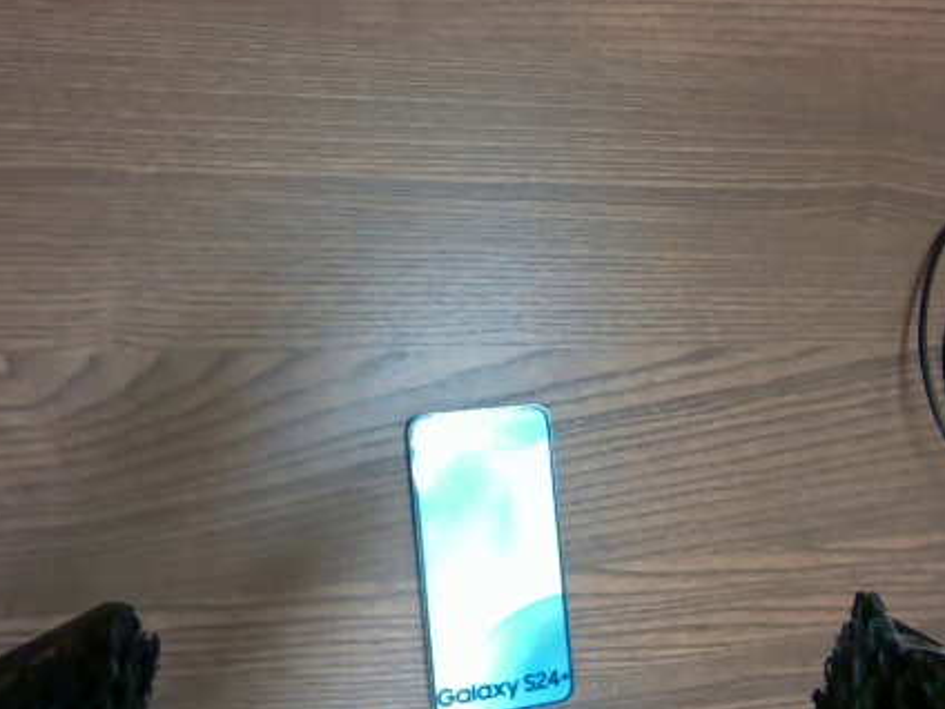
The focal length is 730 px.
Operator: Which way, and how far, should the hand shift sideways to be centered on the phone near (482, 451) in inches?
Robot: left by 0.4
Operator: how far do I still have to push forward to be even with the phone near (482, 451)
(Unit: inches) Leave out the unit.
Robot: 10.0
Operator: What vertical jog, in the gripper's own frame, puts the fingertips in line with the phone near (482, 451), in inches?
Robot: down by 4.8
